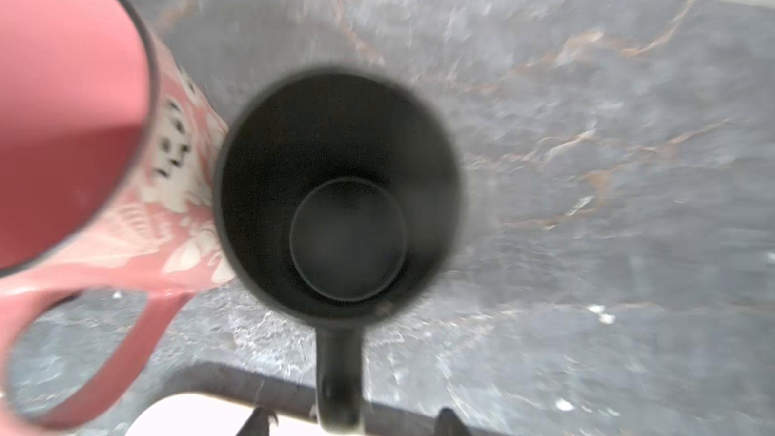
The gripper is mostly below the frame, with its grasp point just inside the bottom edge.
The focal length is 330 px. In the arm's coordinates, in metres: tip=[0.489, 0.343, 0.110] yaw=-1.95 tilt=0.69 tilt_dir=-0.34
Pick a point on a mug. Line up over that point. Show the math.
Mug: at (64, 139)
Going straight down, the gripper lands at: (352, 405)
Error right in the picture ≈ -0.114 m
Error up in the picture ≈ 0.092 m
Picture right, in the arm's axes = (cos(yaw), sin(yaw)) = (cos(-1.95), sin(-1.95)) = (-0.370, -0.929)
Picture up, in the arm's axes = (-sin(yaw), cos(yaw)) = (0.929, -0.370)
Move = error right × picture right + error up × picture up = -0.114 × (-0.370, -0.929) + 0.092 × (0.929, -0.370) = (0.128, 0.072) m
Goal = tip + move = (0.489, 0.343) + (0.128, 0.072) = (0.617, 0.415) m
Length of the move = √(0.128² + 0.072²) = 0.147 m
Lined up to begin with (within 0.02 m)? 0.147 ≥ 0.02, so no
